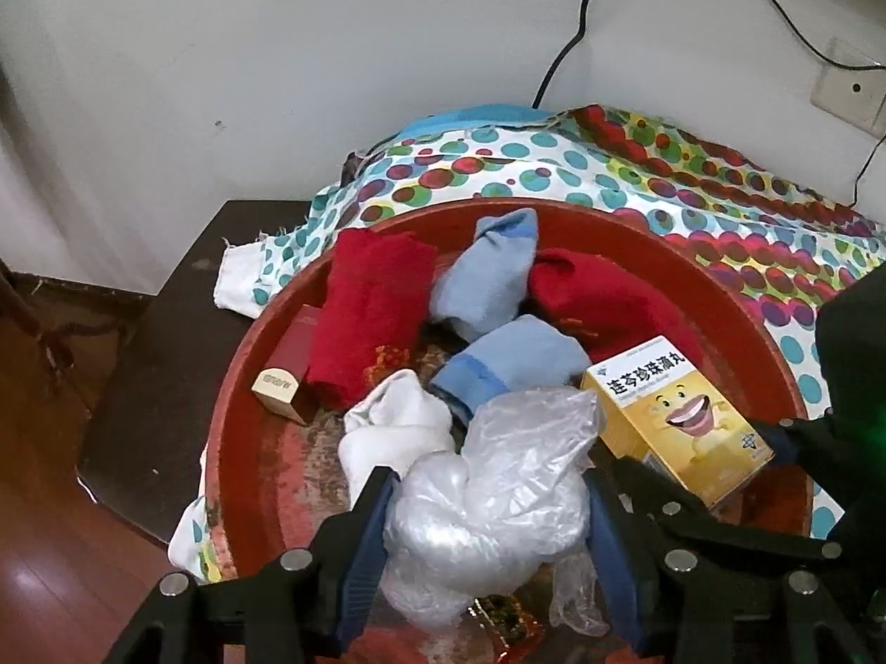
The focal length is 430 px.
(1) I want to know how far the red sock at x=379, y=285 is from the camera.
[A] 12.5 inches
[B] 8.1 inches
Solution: [B]
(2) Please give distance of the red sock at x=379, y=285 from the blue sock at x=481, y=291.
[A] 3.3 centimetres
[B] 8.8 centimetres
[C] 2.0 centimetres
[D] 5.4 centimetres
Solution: [D]
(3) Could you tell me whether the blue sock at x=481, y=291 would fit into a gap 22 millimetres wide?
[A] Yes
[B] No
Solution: [B]
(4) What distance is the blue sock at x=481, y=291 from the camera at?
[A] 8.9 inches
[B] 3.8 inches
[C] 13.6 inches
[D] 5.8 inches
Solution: [A]
